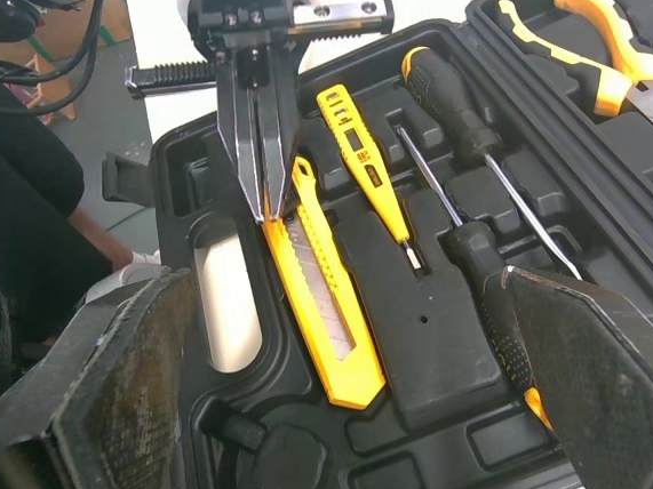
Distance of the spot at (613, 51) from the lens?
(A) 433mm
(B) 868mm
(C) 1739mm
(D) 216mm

D

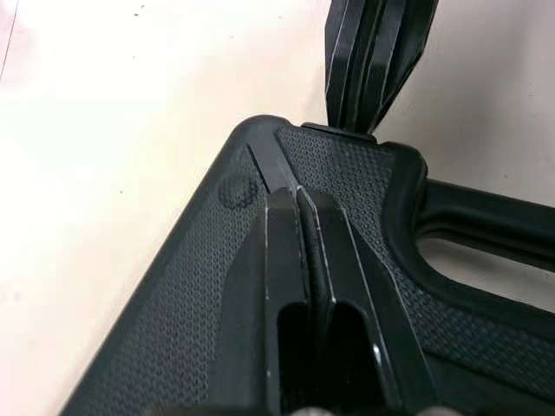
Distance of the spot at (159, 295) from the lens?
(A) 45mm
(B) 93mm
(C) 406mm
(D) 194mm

B

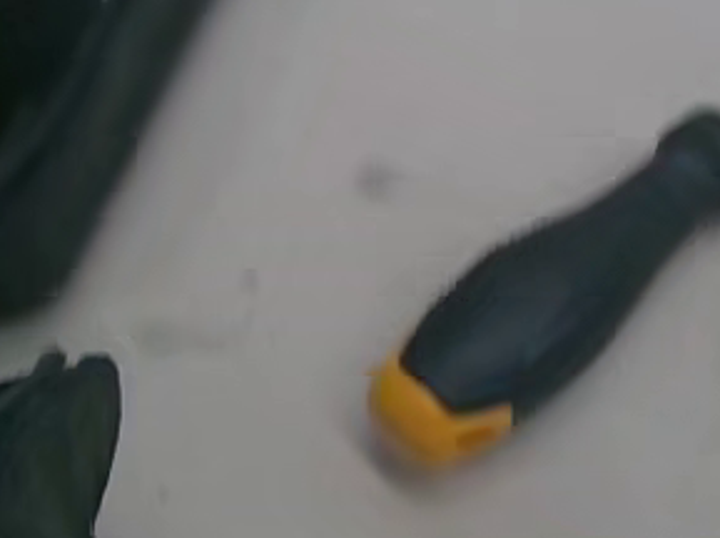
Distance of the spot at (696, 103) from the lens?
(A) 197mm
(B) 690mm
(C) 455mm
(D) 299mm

A

